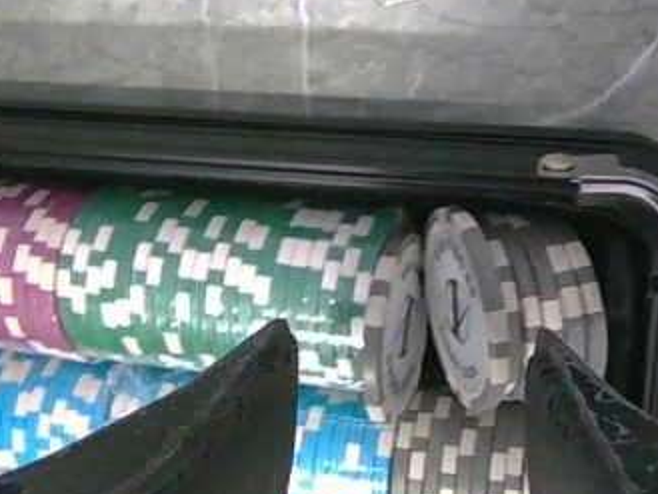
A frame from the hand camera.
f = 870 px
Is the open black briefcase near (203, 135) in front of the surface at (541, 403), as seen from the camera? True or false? False
